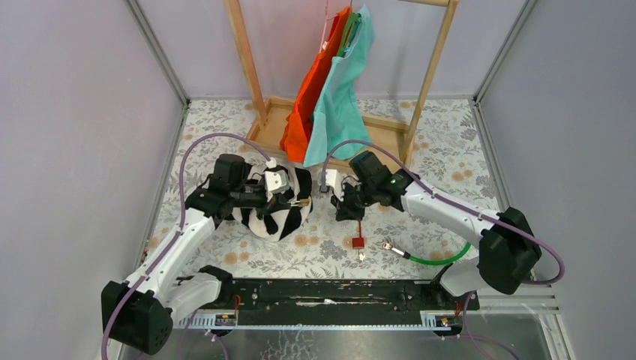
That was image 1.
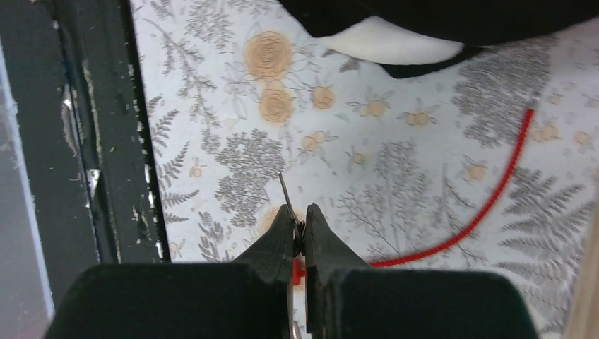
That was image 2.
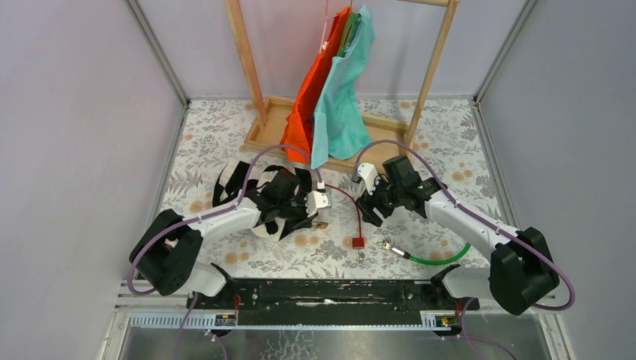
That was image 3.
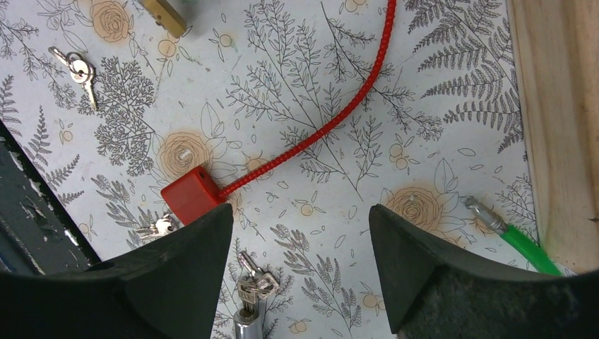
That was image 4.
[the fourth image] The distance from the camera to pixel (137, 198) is 233 millimeters.
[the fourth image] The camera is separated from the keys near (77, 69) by 215 millimeters.
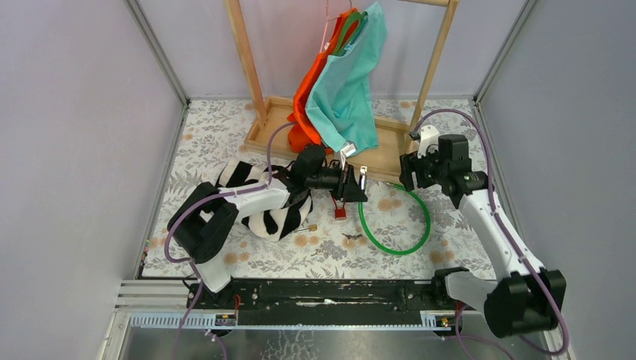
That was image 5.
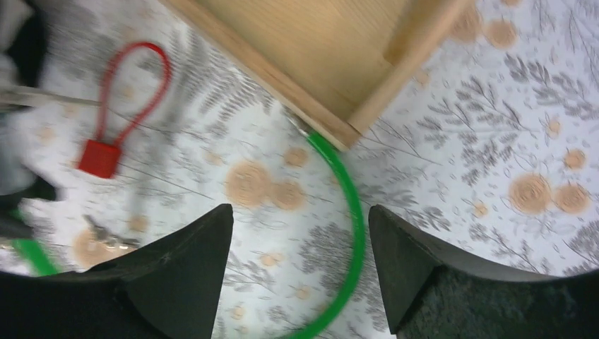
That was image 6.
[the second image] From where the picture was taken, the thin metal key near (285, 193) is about 258 millimeters away.
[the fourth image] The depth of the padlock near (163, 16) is 174 millimeters.
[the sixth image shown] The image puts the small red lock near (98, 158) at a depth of 289 millimeters.
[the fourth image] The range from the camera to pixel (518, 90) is 202 millimeters.
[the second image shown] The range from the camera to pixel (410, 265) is 253 millimeters.
